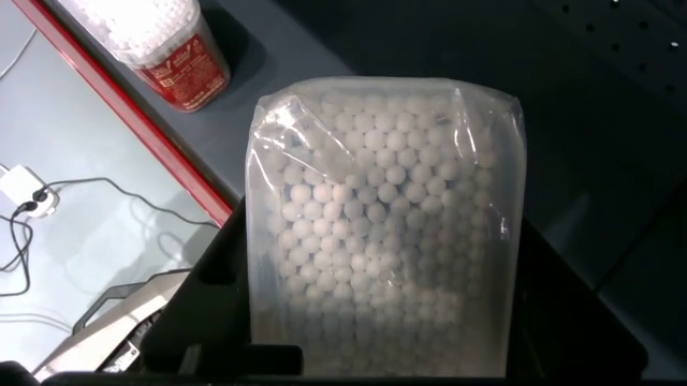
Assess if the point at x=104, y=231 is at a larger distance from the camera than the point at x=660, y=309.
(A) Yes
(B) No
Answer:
(A) Yes
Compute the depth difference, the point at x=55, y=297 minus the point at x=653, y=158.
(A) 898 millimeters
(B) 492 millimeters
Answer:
(A) 898 millimeters
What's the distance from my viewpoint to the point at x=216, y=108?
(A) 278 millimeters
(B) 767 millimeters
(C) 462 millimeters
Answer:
(A) 278 millimeters
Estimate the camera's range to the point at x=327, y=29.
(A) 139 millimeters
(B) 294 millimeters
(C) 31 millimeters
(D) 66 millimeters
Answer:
(B) 294 millimeters
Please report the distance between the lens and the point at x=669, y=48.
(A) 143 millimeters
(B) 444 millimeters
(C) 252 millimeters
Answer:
(C) 252 millimeters
